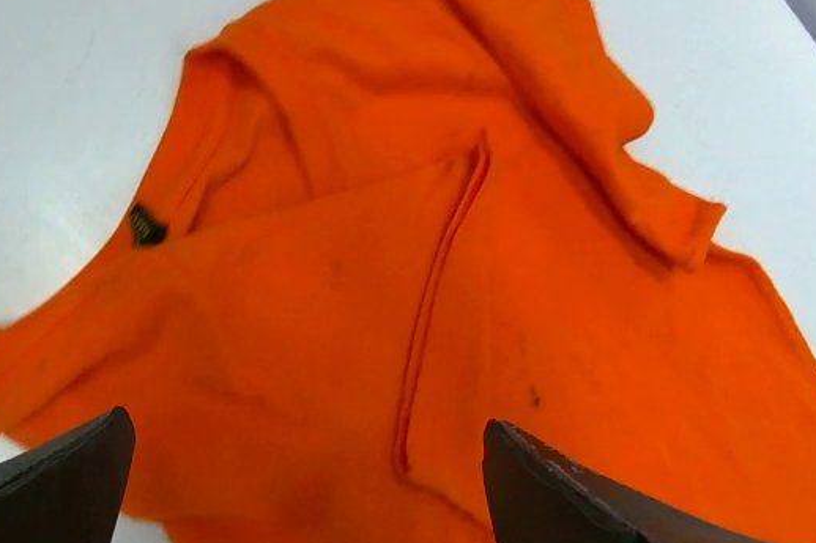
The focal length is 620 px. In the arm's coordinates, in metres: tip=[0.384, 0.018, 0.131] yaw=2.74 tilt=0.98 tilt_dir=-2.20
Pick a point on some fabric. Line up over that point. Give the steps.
Fabric: pixel (421, 246)
Going straight down, the gripper lands at: (228, 413)
Offset right in the picture ≈ 0.085 m
Offset up in the picture ≈ 0.076 m
Picture right, in the arm's axes = (cos(yaw), sin(yaw)) = (cos(2.74), sin(2.74)) = (-0.920, 0.391)
Picture up, in the arm's axes = (-sin(yaw), cos(yaw)) = (-0.391, -0.920)
Move = offset right × picture right + offset up × picture up = 0.085 × (-0.920, 0.391) + 0.076 × (-0.391, -0.920) = (-0.108, -0.037) m
Target = tip + move = (0.384, 0.018) + (-0.108, -0.037) = (0.276, -0.019) m
Distance to move = √((-0.108)² + (-0.037)²) = 0.114 m
Lined up before moving (within 0.02 m)? 0.114 ≥ 0.02, so no
